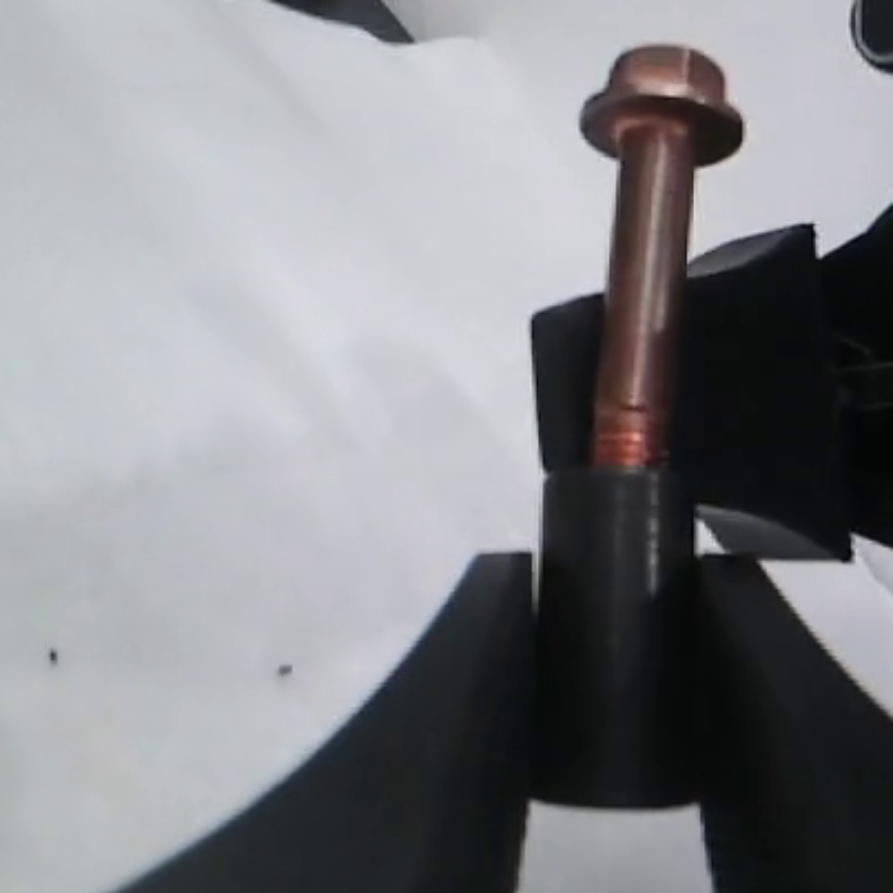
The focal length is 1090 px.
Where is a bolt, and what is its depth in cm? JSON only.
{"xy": [648, 269], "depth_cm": 11.5}
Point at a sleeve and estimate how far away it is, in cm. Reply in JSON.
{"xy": [610, 696], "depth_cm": 9.9}
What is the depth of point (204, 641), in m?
0.291
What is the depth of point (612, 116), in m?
0.116
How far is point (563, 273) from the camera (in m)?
0.649
